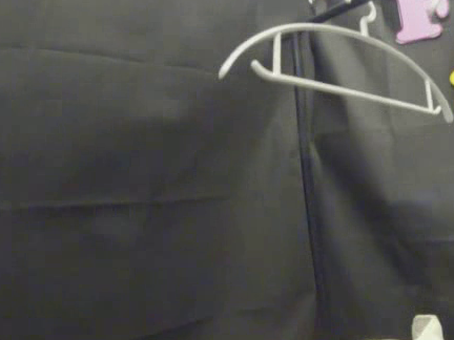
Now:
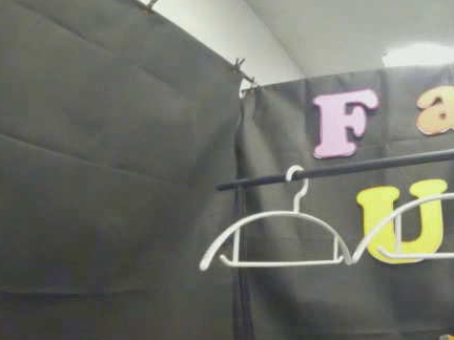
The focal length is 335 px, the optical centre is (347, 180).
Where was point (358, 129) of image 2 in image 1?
[442, 11]
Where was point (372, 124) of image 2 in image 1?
out of view
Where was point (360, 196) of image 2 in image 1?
out of view
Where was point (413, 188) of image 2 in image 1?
out of view
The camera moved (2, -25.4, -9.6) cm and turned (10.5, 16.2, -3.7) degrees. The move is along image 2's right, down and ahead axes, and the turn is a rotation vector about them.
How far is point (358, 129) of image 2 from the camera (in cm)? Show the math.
In image 1: (442, 11)
Lens distortion: too large to triangulate
Depth ≈ 131.3 cm
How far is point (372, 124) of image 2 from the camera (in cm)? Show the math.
In image 1: out of view, so can't triangulate
Depth ≈ 131.9 cm
